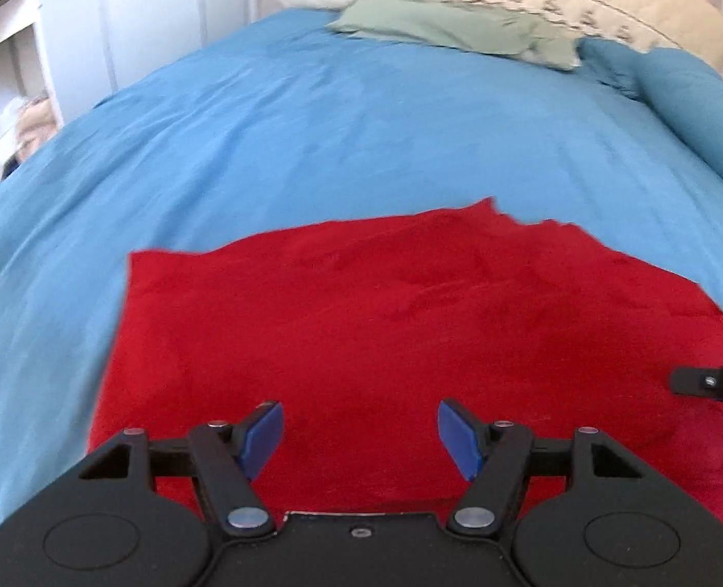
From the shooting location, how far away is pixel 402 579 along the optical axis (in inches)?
1.73

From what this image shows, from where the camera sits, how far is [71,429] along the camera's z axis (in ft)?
0.492

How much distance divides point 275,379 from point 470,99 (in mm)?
498

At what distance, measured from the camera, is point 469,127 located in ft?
1.372

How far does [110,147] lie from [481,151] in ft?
1.374

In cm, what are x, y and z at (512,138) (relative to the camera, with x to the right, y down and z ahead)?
(18.2, -19.1, 41.1)

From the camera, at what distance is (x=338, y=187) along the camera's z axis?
30.4cm

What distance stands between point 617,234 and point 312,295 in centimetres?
28.2

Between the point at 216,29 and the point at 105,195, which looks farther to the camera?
the point at 216,29

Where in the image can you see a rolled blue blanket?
(711, 113)

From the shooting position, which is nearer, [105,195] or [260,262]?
[260,262]

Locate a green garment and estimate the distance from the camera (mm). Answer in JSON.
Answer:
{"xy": [447, 31], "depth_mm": 781}

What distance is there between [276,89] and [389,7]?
0.599m

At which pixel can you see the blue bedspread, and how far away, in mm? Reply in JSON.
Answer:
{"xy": [314, 133], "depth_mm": 373}

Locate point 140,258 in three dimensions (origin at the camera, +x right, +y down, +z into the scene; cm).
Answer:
(-15.5, -2.7, 23.5)

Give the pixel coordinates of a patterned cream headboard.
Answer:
(545, 0)

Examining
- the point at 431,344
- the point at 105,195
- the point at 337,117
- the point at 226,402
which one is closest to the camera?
the point at 226,402

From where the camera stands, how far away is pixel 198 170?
0.316 meters

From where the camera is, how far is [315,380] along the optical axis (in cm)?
18.2

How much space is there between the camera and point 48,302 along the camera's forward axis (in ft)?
0.670

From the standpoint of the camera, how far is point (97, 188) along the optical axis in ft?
0.982

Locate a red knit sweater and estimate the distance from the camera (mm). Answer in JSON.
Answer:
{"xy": [392, 313], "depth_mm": 213}
